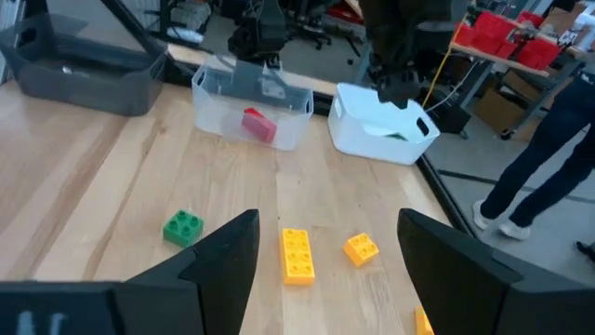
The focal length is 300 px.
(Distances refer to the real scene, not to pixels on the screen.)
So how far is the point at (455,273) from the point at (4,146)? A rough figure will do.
Approx. 47 cm.

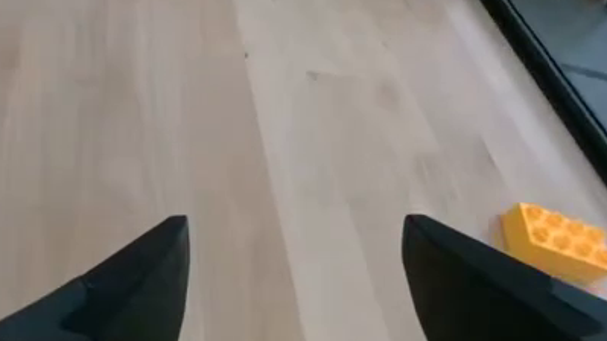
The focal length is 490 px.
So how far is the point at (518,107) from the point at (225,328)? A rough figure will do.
Approx. 32 cm.

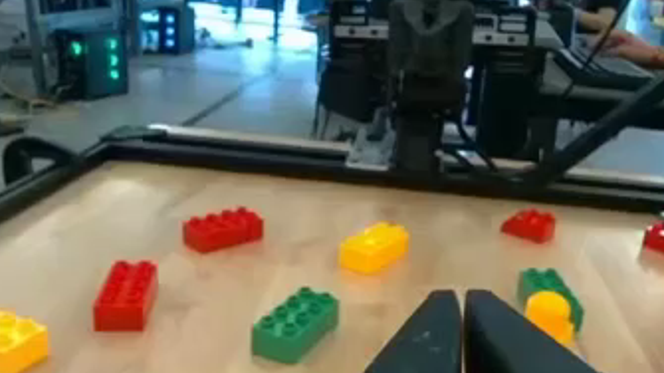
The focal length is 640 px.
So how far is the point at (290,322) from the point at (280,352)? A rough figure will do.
Approx. 2 cm.

